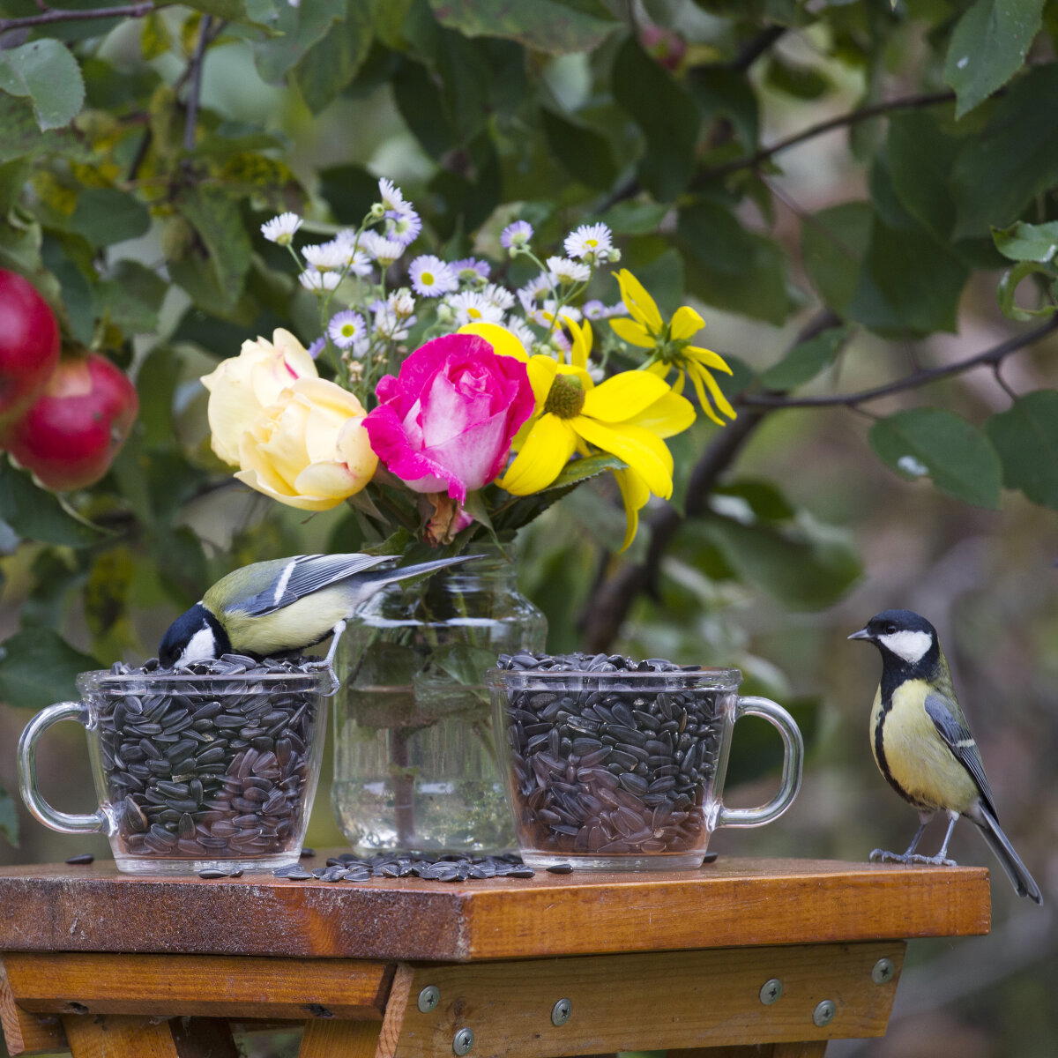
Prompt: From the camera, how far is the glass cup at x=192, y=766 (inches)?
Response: 32.9 inches

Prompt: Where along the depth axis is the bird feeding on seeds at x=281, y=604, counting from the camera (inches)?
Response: 35.3 inches

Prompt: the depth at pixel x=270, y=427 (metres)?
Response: 0.876 metres

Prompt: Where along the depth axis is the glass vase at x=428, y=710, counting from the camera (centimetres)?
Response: 92.7 centimetres

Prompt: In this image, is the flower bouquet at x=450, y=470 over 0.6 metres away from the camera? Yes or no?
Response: yes

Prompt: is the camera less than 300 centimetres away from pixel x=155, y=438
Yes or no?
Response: yes

